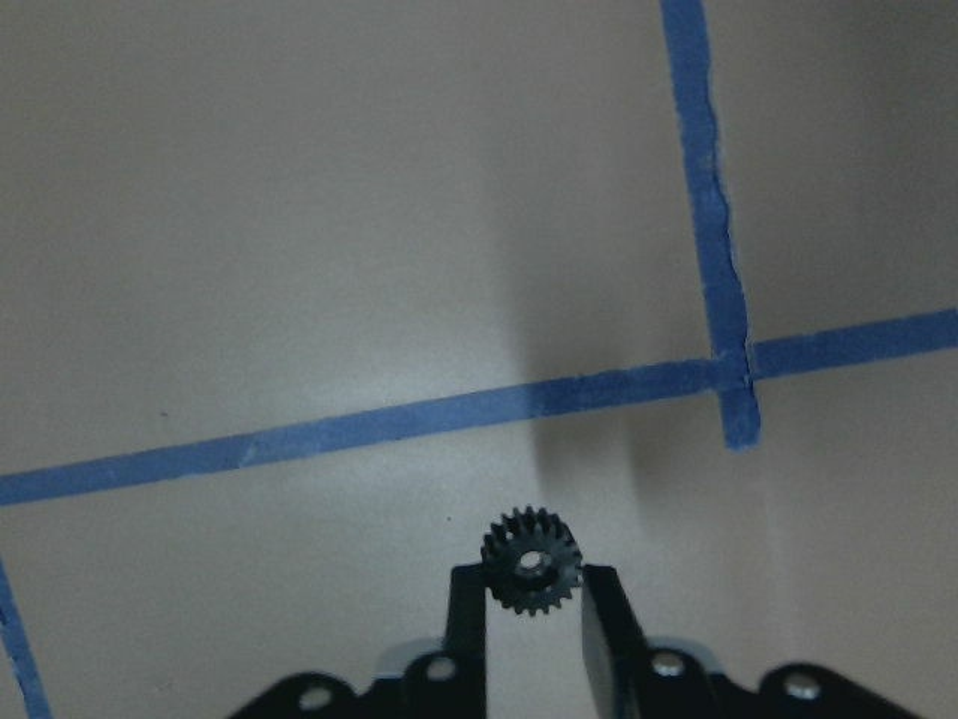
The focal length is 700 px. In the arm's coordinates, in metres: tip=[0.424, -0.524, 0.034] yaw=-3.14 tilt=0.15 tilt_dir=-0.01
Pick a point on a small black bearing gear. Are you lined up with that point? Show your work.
Small black bearing gear: pixel (530, 562)
Going straight down, the gripper lands at: (533, 610)
Error right in the image ~ -0.002 m
Error up in the image ~ 0.007 m
Image right, in the arm's axes = (cos(yaw), sin(yaw)) = (cos(-3.14), sin(-3.14)) = (-1.000, -0.002)
Image up, in the arm's axes = (-sin(yaw), cos(yaw)) = (0.002, -1.000)
Move = error right * image right + error up * image up = -0.002 * (-1.000, -0.002) + 0.007 * (0.002, -1.000) = (0.002, -0.007) m
New position = tip + move = (0.424, -0.524) + (0.002, -0.007) = (0.426, -0.531) m
Length of the move = sqrt(0.002**2 + (-0.007)**2) = 0.007 m
Lined up (within 0.02 m)? 0.007 < 0.02, so yes
